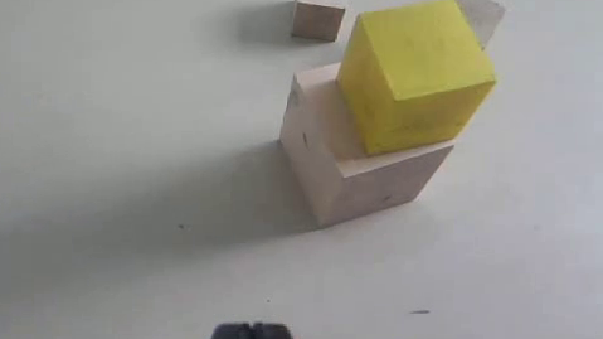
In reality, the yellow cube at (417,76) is eight centimetres wide.
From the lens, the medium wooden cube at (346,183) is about thirty-seven centimetres away.
